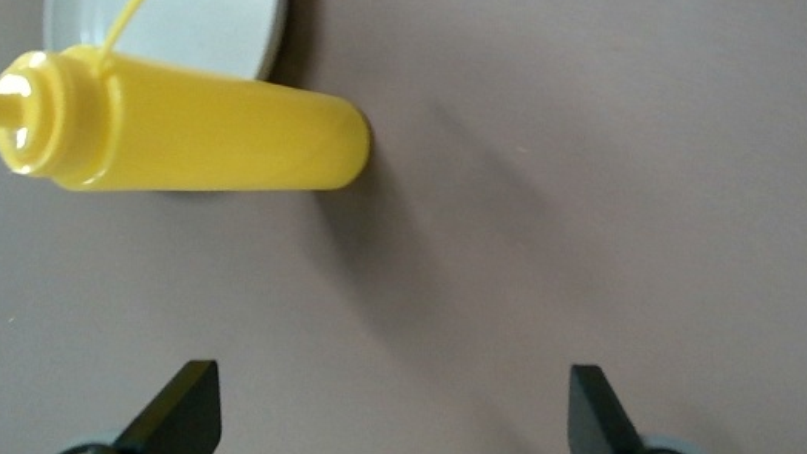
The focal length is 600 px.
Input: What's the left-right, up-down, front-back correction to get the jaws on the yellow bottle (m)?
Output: left 0.090 meters, then up 0.070 meters, then forward 0.017 meters
